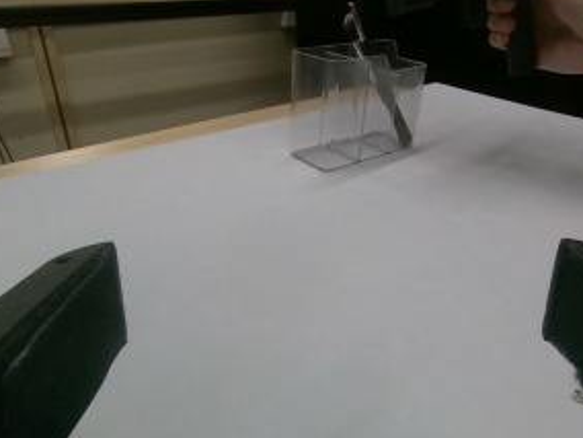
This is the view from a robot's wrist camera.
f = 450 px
Question: Determine the distance from point [347, 219] to point [271, 198].
A) 6.7 centimeters B) 13.7 centimeters C) 3.3 centimeters
Answer: A) 6.7 centimeters

Question: How far away does point [520, 432] sit from the point where this was shot?
A) 19.1 centimeters B) 30.4 centimeters
Answer: A) 19.1 centimeters

Question: What depth does the camera see point [481, 253] at?
A) 7.9 centimeters B) 19.6 centimeters C) 12.4 centimeters D) 30.9 centimeters
Answer: D) 30.9 centimeters

Question: Which of point [132, 332] or point [271, 198] is the shorter distance from the camera?
A) point [271, 198] B) point [132, 332]
Answer: B) point [132, 332]

Question: What's the camera's distance to point [44, 260]?
A) 47.1 centimeters B) 76.5 centimeters C) 29.0 centimeters D) 124.3 centimeters
Answer: C) 29.0 centimeters

Question: Point [347, 219] and point [547, 136]: which is further from the camera?
A) point [347, 219] B) point [547, 136]
Answer: B) point [547, 136]

Question: What's the length of the vector from point [481, 253] to point [520, 432]?
A) 20.1 centimeters B) 40.9 centimeters C) 28.7 centimeters D) 14.1 centimeters
Answer: D) 14.1 centimeters

